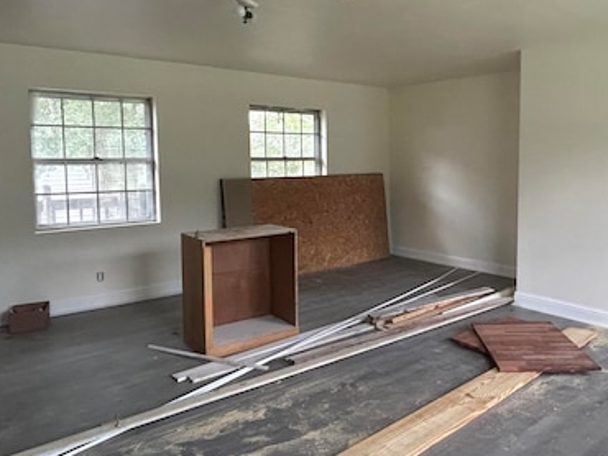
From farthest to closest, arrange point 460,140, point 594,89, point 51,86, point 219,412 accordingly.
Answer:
point 460,140 > point 51,86 > point 594,89 > point 219,412

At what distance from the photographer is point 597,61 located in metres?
3.98

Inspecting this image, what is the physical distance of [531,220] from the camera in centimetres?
466

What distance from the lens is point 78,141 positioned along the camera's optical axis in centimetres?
545

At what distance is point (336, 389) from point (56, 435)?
1.57 metres

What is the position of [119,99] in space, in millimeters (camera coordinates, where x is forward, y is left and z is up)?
(5602, 1890, 1378)

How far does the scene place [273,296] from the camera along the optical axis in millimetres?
4713

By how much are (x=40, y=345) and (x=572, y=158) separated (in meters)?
4.81

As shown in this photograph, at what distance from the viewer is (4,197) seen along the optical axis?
200 inches

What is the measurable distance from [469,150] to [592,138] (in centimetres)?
230

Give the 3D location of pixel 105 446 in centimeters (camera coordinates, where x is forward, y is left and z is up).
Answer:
(297, 101, -114)

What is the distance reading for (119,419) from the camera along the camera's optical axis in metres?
3.21

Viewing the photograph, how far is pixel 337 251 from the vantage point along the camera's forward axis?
278 inches

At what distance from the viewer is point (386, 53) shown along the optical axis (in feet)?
16.2

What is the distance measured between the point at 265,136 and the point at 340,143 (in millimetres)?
1149

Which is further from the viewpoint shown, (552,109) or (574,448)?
(552,109)

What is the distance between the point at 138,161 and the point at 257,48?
1.87 metres

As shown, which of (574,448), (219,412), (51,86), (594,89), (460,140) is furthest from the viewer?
(460,140)

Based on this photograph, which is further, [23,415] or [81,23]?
[81,23]

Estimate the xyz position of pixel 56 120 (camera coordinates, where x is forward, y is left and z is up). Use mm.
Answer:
(5332, 2363, 1080)

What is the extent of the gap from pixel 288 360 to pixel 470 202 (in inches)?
145

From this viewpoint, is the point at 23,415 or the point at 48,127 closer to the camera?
the point at 23,415

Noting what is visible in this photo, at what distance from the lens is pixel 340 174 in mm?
7179
